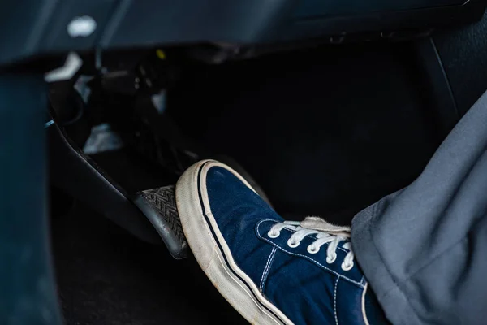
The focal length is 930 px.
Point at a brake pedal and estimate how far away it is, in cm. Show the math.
Position in the image: (164, 218)
Endpoints: (150, 189), (183, 257)
Apparent size = √((183 - 150)² + (257 - 189)²) = 76 px
True size ≈ 8.6 cm
Depth = focal length × true size / apparent size = 930 × 8.6 / 76 = 105.2 cm
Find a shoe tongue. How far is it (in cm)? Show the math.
Position in the image: (325, 227)
Endpoints: (301, 221), (349, 232)
Apparent size = √((349 - 301)² + (232 - 221)²) = 49 px
True size ≈ 5.4 cm
Depth = focal length × true size / apparent size = 930 × 5.4 / 49 = 102.5 cm
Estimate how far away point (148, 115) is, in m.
1.462
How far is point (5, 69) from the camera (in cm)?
69.9
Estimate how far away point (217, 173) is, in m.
1.131
